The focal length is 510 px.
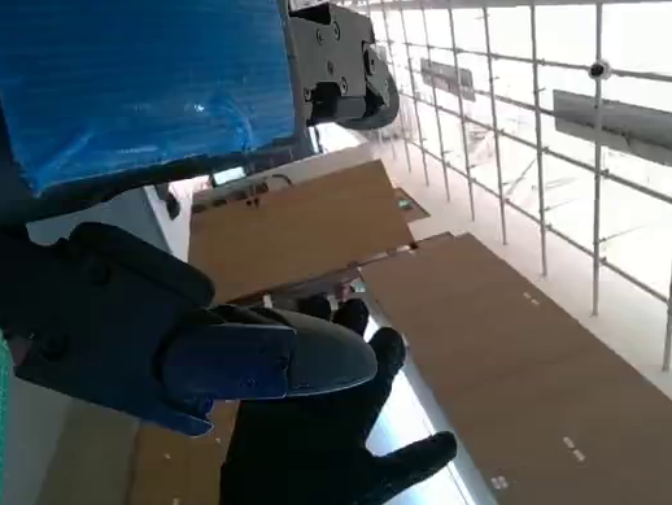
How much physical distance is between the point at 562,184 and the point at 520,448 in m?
2.133

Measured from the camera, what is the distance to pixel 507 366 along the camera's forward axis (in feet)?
8.177

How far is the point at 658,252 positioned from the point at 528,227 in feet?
3.583

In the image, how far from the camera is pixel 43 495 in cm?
169.1

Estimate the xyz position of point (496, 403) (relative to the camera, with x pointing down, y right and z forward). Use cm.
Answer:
(67.5, 71.6, 233.0)

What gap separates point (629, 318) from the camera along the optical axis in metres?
3.041

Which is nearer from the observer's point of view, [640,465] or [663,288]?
[640,465]

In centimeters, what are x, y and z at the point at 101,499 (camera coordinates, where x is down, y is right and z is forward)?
(104.3, -99.0, 209.6)

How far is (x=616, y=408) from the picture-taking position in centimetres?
219.9

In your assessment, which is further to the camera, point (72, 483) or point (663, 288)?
point (663, 288)

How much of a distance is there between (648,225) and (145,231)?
2.950 metres

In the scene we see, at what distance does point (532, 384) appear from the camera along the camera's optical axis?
2.378 meters

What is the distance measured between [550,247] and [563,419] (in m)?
1.847

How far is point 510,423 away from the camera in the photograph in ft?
7.300

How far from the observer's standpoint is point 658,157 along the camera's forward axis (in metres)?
2.800

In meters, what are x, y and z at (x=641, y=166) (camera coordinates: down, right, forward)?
(-0.487, 1.729, 2.955)

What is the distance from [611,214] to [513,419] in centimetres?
170.4

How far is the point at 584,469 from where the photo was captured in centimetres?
199.9

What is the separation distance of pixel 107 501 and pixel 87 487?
176 millimetres

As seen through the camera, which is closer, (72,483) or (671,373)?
(72,483)

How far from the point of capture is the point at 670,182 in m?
2.804
